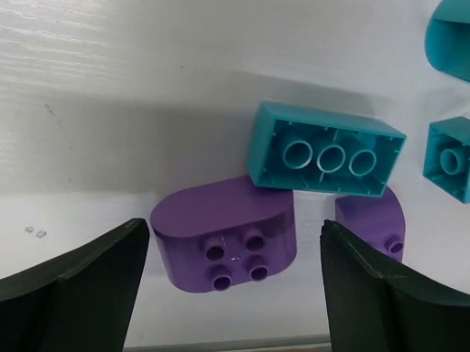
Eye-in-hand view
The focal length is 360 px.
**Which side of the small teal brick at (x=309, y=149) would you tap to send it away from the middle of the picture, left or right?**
left

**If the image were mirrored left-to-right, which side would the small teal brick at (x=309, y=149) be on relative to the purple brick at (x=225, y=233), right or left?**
left

